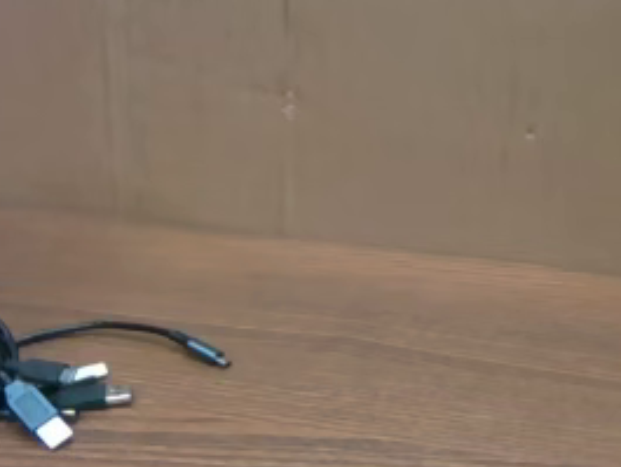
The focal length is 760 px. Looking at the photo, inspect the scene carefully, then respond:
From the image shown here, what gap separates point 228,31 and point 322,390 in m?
0.306

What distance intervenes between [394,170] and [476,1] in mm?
145

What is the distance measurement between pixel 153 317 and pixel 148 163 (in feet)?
0.608

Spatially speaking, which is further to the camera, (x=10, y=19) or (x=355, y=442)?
(x=10, y=19)

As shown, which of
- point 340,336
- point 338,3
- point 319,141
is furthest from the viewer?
point 319,141

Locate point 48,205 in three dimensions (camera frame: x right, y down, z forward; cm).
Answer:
(-22.3, -2.3, 71.2)

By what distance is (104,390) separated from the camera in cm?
42.9

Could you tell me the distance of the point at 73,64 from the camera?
0.659 meters

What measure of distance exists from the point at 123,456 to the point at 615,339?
0.324 m

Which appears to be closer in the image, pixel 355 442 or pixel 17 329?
pixel 355 442

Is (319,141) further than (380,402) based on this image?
Yes

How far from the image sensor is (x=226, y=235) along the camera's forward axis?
2.179 feet

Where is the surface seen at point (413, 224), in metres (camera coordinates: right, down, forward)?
(0.087, -0.008, 0.632)

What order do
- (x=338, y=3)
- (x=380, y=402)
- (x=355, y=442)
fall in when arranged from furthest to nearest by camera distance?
(x=338, y=3) > (x=380, y=402) > (x=355, y=442)

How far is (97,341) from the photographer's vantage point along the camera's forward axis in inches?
19.74

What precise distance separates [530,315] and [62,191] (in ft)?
1.366

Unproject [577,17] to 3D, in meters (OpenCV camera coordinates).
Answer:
(0.196, -0.159, 0.543)

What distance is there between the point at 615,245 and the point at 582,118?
0.358 ft

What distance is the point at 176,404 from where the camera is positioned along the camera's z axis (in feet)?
1.435

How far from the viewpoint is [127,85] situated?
2.144ft

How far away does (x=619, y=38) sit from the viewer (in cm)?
54.0

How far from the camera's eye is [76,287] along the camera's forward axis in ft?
1.875

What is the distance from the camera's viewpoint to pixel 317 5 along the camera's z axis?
591mm
